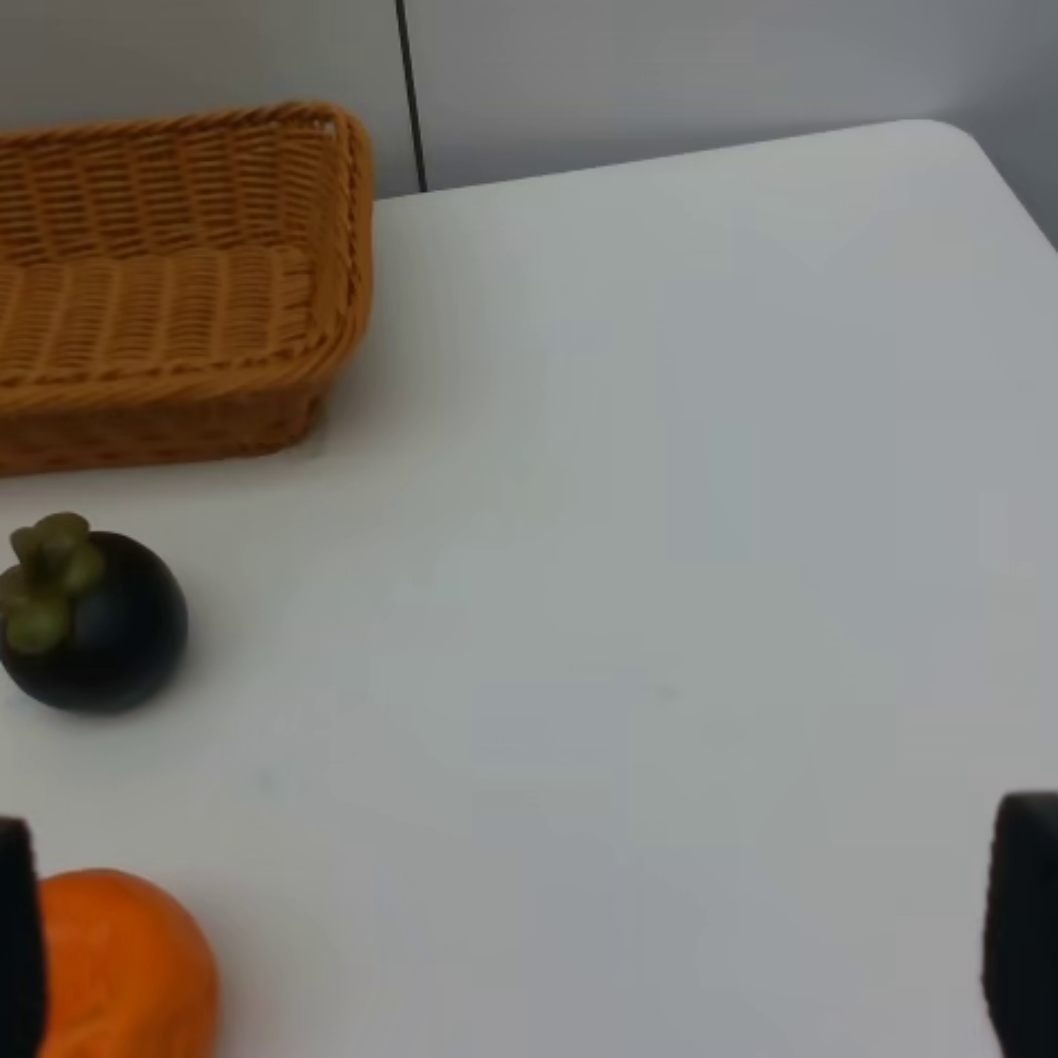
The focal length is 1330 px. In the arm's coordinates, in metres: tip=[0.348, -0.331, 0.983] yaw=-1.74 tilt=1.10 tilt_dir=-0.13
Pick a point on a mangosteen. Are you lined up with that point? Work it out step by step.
Mangosteen: at (91, 620)
Spot straight below the gripper: below the picture
Error right in the picture ≈ -0.145 m
Error up in the picture ≈ 0.212 m
Picture right, in the arm's axes = (cos(yaw), sin(yaw)) = (cos(-1.74), sin(-1.74)) = (-0.168, -0.986)
Picture up, in the arm's axes = (-sin(yaw), cos(yaw)) = (0.986, -0.168)
Move = error right · picture right + error up · picture up = -0.145 · (-0.168, -0.986) + 0.212 · (0.986, -0.168) = (0.233, 0.107) m
New position = tip + move = (0.348, -0.331) + (0.233, 0.107) = (0.581, -0.224) m
Length of the move = √(0.233² + 0.107²) = 0.256 m
Lined up (within 0.02 m)? 0.256 ≥ 0.02, so no
